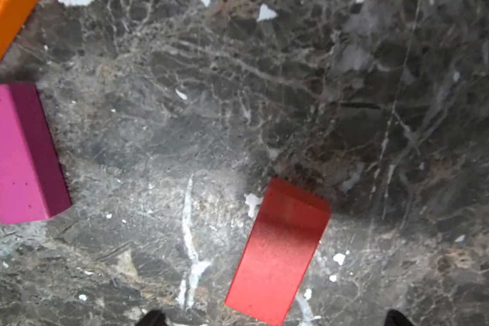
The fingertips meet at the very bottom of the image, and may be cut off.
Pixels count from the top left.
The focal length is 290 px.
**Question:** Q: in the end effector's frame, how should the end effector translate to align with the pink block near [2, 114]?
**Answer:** Lining the jaws up with the pink block near [2, 114] requires a translation of 4.8 inches left and 1.8 inches up.

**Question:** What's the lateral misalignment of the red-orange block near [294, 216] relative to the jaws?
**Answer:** The side-to-side move that centers the gripper on the red-orange block near [294, 216] is 0.4 inches right.

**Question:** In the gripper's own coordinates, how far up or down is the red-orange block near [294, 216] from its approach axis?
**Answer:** The up/down move of the end effector in its own frame that lines it up with the red-orange block near [294, 216] is 0.4 inches up.

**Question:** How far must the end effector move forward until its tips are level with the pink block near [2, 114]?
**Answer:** Along the gripper's pointing direction, the pink block near [2, 114] lies ahead of the fingertips by 2.4 inches.

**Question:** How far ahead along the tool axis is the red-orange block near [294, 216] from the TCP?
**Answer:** The gripper's remaining advance to be level with the red-orange block near [294, 216] is 1.5 inches.

